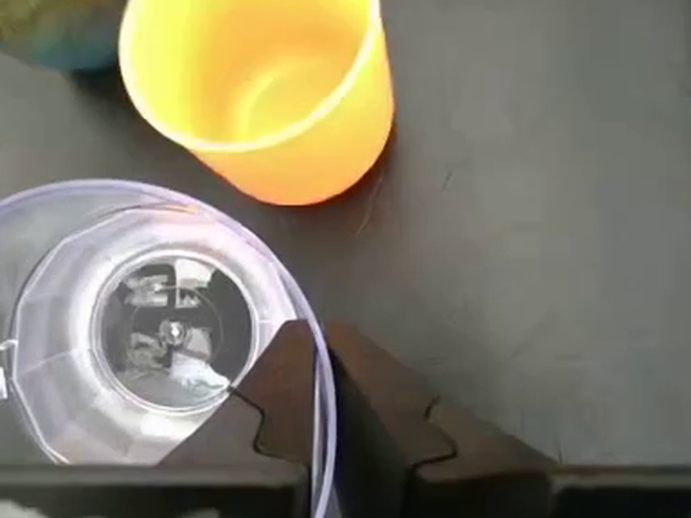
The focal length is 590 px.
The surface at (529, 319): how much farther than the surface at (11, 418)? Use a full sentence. The extra depth of the surface at (529, 319) over the surface at (11, 418) is 10.1 centimeters.
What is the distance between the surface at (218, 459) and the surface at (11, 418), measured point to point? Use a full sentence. The surface at (218, 459) and the surface at (11, 418) sit about 11.0 centimeters from each other.
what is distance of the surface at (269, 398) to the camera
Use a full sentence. The surface at (269, 398) has a depth from the camera of 7.2 centimeters.
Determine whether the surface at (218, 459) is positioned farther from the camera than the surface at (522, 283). no
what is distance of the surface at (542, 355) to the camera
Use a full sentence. The image puts the surface at (542, 355) at a depth of 23.6 centimeters.
